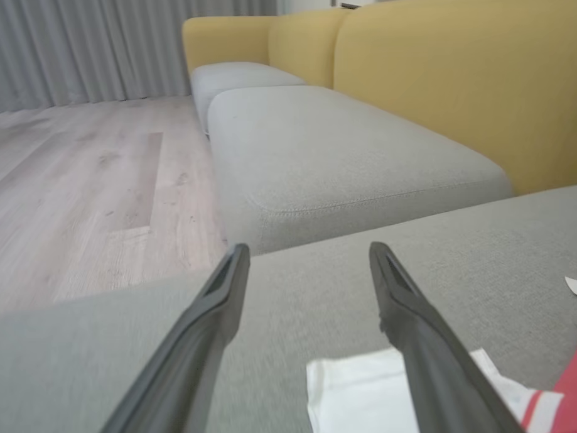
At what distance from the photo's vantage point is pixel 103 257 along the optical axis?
932mm

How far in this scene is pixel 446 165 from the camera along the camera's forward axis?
56.8 centimetres

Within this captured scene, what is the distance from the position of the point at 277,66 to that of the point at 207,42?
58.3 centimetres

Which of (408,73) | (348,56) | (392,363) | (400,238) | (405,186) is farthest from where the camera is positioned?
(348,56)

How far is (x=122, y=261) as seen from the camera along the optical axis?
0.913 m

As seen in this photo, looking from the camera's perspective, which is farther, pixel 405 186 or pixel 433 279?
pixel 405 186

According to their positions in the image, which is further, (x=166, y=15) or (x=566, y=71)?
(x=166, y=15)

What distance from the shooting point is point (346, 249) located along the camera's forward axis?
1.082 feet

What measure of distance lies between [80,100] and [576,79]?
360.9cm

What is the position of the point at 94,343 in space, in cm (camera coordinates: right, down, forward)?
(-14.9, 9.8, 23.7)

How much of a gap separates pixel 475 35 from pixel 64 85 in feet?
11.183

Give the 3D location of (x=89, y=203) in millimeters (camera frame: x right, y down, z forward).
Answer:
(-777, -49, 1234)

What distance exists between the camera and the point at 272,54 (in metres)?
2.321

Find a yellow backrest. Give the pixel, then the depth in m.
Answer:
[502,82], 0.644 m

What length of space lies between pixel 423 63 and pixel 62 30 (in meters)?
3.191

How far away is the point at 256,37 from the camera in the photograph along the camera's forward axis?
2.353 metres

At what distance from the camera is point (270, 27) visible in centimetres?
232.0

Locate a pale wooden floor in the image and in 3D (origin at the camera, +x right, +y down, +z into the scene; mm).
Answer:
(63, 176), at (-1060, -189, 1487)

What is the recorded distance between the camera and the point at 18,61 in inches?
107.00
